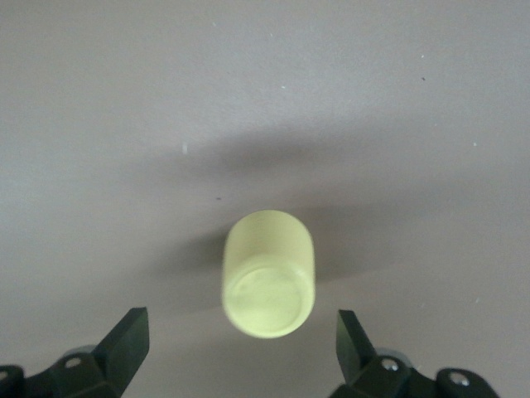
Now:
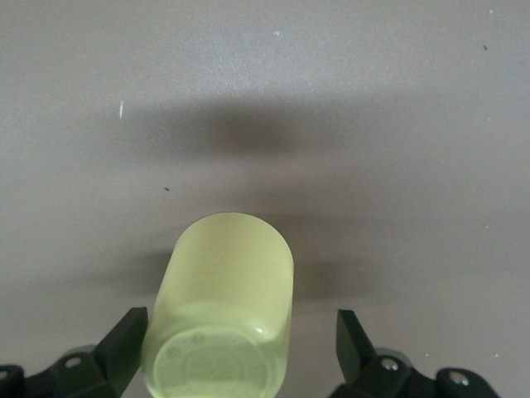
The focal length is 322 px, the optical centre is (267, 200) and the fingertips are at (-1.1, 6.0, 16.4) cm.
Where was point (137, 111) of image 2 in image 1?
[195, 148]
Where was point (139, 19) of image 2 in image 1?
[190, 89]
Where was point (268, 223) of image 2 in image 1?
[293, 216]
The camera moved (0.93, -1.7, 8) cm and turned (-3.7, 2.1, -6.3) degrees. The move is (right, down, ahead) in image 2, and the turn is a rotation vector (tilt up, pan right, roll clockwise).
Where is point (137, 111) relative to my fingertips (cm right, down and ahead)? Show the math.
Match in image 1: (195, 148)
Lens distortion: small
Without the rotation = (195, 148) rotated by (3.7, -2.1, 6.3) degrees = (189, 117)
Shift in x = 189 - 137 = 52 px
Pixels from centre = 189 - 267 = -78 px
Depth = (focal length × move right - pixels from centre × move ahead) / shift = (322 × 0.93 - (-78) × 8) / 52 = (299.46 - (-624)) / 52 = 923.46 / 52 = 17.8 cm
Right of the camera = (x - centre x) × depth / focal length = (137 - 267) × 17.8 / 322 = -7.2 cm
Down from the camera = (y - centre y) × depth / focal length = (111 - 200) × 17.8 / 322 = -4.9 cm
From the fingertips = (right, down, depth) - fingertips = (-7.2, -4.9, 17.8) - (-1.1, 6.0, 16.4) = (-6.1, -10.9, 1.4) cm
Between the fingers? no
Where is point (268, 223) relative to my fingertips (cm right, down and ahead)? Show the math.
Match in image 1: (293, 216)
Lens distortion: small
Without the rotation = (293, 216) rotated by (3.7, -2.1, 6.3) degrees = (280, 197)
Shift in y = 197 - 223 = -26 px
Pixels from centre = 197 - 200 = -3 px
Depth = (focal length × move down - pixels from centre × move ahead) / shift = (322 × (-1.7) - (-3) × 8) / (-26) = (-547.4 - (-24)) / (-26) = -523.4 / (-26) = 20.1 cm
Right of the camera = (x - centre x) × depth / focal length = (268 - 267) × 20.1 / 322 = 0.1 cm
Down from the camera = (y - centre y) × depth / focal length = (223 - 200) × 20.1 / 322 = 1.4 cm
From the fingertips = (right, down, depth) - fingertips = (0.1, 1.4, 20.1) - (-1.1, 6.0, 16.4) = (1.2, -4.6, 3.7) cm
Between the fingers? no
